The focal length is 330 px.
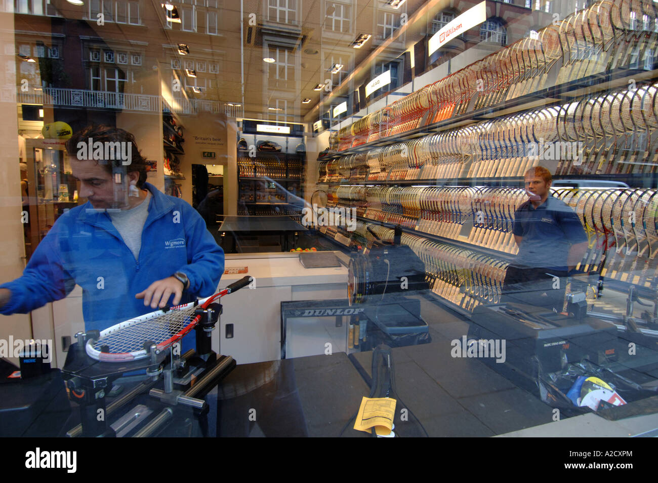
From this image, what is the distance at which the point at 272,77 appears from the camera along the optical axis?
4.14 meters

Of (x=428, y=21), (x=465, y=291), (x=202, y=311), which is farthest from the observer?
(x=428, y=21)

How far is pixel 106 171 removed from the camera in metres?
1.08

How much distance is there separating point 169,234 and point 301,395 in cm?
75

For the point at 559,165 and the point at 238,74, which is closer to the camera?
the point at 559,165

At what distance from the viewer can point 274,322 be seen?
7.37ft

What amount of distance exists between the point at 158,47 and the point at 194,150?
0.74m

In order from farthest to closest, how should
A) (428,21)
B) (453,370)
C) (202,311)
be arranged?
(428,21), (453,370), (202,311)

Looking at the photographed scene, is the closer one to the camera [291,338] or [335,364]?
[335,364]

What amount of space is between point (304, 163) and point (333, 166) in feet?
3.25

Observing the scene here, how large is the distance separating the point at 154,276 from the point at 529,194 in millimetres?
2188

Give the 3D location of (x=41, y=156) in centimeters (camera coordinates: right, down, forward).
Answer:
(-103, -30, 118)

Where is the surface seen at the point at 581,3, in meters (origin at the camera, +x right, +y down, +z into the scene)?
(1.45, -1.36, 1.90)

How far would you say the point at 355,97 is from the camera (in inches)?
191

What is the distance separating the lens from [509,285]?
7.57 feet

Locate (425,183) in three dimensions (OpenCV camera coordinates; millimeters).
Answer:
(947, -563, 3236)

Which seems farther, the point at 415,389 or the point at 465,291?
the point at 465,291

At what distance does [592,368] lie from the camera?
44.8 inches

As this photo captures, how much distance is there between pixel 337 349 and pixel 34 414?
173 centimetres

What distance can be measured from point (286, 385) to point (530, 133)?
2.14m

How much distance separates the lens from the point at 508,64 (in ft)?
7.70

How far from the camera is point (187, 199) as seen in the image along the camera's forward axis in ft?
5.96

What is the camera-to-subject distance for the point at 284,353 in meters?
2.23
